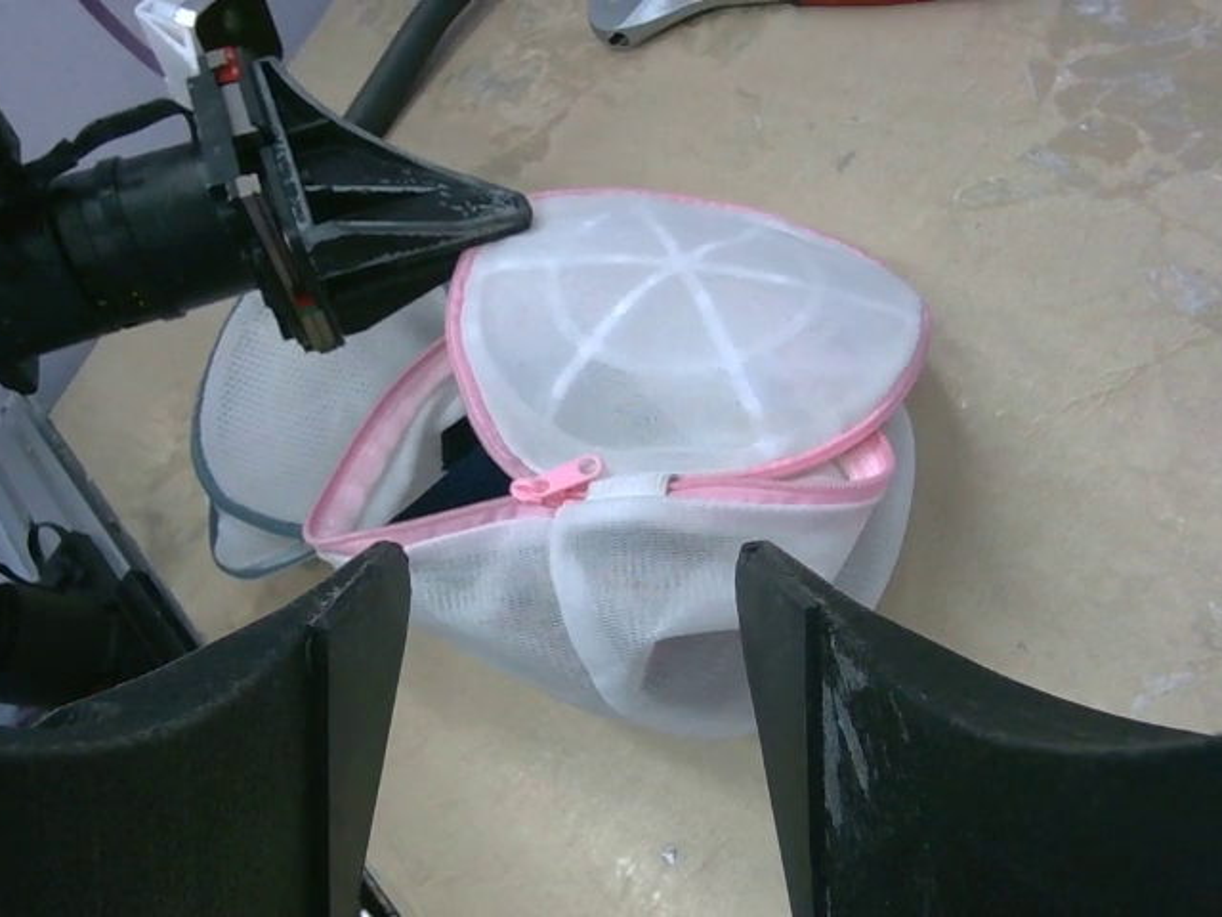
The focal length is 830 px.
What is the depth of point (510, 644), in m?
0.239
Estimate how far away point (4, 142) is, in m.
0.253
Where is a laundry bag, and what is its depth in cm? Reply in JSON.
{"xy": [674, 362], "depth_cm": 24.4}
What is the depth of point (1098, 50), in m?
0.317
